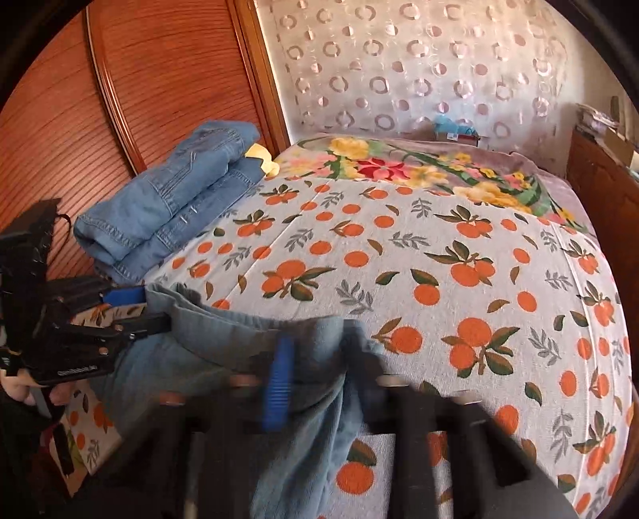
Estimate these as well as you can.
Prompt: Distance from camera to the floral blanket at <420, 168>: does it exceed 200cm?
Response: no

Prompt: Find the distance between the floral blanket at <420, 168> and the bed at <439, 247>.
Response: approximately 80.7cm

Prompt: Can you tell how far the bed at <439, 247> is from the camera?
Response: approximately 21.0cm

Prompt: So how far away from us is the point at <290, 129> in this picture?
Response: approximately 199.5cm

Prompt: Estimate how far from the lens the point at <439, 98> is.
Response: approximately 128.1cm

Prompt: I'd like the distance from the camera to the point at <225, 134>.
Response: approximately 29.0cm

